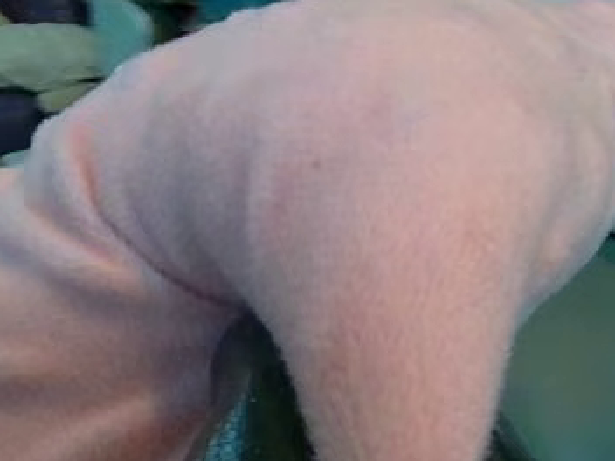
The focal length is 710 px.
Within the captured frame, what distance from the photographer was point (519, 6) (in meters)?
0.13

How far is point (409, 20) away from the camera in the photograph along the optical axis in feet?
0.30

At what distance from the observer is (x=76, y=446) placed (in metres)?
0.10

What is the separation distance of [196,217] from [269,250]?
20 mm

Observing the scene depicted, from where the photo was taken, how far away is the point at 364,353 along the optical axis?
0.06 metres

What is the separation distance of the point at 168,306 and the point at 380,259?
0.05 meters

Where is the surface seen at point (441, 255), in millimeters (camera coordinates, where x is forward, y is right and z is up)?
(62, 12, -2)

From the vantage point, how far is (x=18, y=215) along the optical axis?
0.364 ft

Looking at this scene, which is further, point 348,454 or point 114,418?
point 114,418

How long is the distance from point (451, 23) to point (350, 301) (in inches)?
1.78

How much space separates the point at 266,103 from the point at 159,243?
2.8cm

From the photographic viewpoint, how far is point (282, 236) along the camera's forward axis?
6.9cm

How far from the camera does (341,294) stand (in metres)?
0.06

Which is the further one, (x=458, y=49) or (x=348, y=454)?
(x=458, y=49)

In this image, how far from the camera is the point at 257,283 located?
7.3 centimetres

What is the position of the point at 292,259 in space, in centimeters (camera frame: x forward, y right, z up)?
(6.7, -0.1, -0.3)

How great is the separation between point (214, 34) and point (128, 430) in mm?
64

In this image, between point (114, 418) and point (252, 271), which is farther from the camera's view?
point (114, 418)

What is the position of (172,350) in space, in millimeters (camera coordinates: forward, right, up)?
(101, -19, -17)

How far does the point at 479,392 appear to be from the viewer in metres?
0.06
